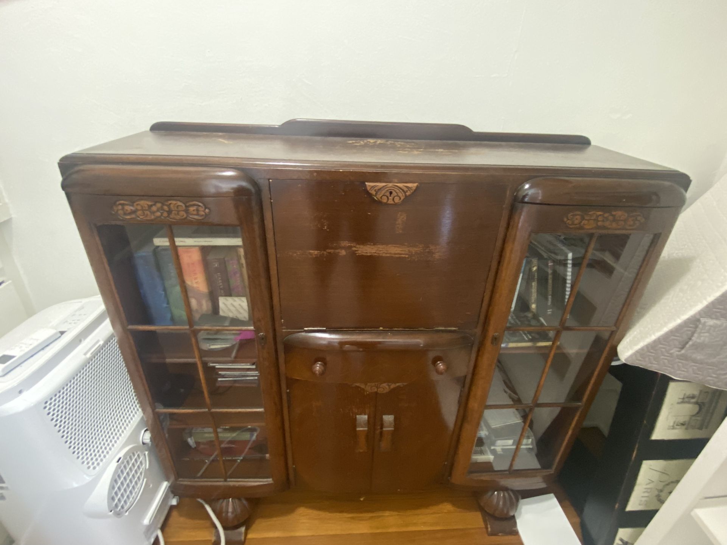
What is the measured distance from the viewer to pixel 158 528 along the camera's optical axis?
1.07m

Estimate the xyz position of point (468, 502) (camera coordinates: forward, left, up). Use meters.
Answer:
(1.19, -0.34, -0.74)

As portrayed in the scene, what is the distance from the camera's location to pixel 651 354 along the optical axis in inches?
31.1

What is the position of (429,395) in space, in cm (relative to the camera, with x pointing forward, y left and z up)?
(90, -16, -30)

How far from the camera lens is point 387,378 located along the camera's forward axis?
838 millimetres

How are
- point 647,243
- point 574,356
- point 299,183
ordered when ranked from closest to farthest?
point 299,183 < point 647,243 < point 574,356

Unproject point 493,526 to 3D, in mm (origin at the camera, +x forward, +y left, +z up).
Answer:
(1103, -387, -755)

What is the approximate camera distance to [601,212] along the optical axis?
71 cm

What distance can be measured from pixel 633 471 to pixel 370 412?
0.69 metres

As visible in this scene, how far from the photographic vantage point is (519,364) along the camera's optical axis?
0.94 m

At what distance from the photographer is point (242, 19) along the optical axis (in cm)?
87

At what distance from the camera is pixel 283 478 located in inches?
39.4

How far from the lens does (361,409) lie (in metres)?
0.90

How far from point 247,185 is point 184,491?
34.4 inches

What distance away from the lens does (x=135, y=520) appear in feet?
3.13

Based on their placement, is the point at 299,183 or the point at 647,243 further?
the point at 647,243

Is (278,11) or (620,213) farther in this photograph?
(278,11)

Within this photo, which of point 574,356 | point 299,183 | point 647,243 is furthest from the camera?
point 574,356

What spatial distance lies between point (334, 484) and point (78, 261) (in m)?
0.99

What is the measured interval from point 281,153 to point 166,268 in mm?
349

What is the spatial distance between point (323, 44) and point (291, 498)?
131cm

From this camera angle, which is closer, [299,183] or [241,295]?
[299,183]

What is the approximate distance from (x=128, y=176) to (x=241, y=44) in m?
0.48
